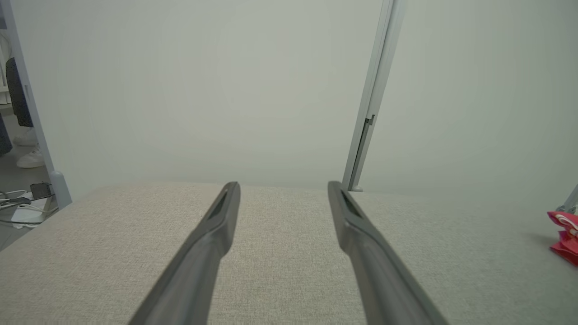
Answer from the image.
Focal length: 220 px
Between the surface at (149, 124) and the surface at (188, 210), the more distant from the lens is the surface at (149, 124).
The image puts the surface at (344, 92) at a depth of 0.669 m.
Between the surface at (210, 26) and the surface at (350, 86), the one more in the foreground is the surface at (210, 26).
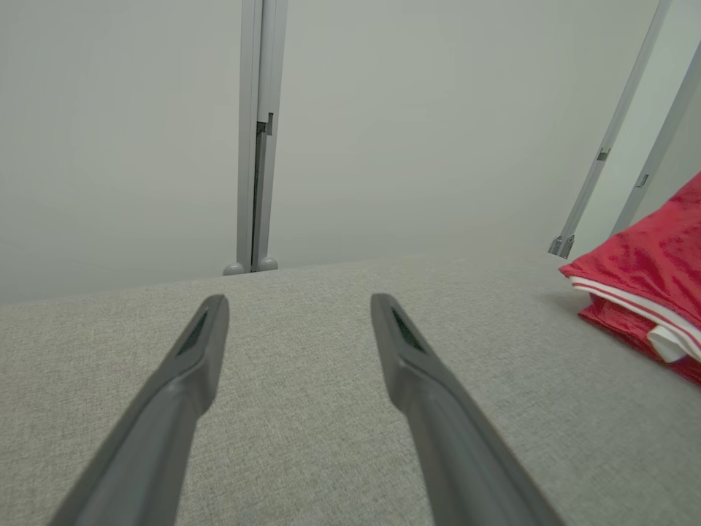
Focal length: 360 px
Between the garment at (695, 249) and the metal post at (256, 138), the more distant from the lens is the metal post.
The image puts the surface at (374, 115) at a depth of 0.668 m.
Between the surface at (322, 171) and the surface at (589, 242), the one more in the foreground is the surface at (322, 171).
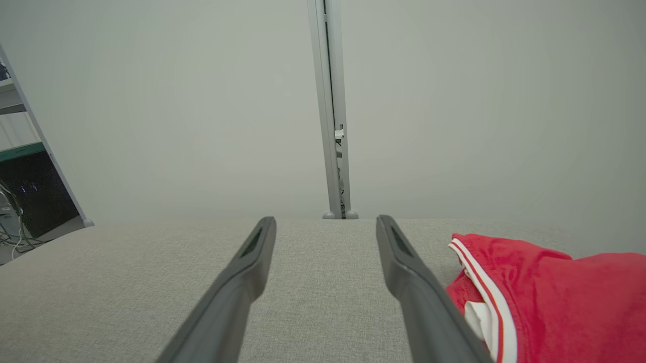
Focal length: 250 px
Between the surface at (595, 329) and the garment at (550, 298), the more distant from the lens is the garment at (550, 298).
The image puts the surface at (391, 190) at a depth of 0.727 m.
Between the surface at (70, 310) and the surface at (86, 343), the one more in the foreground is the surface at (86, 343).
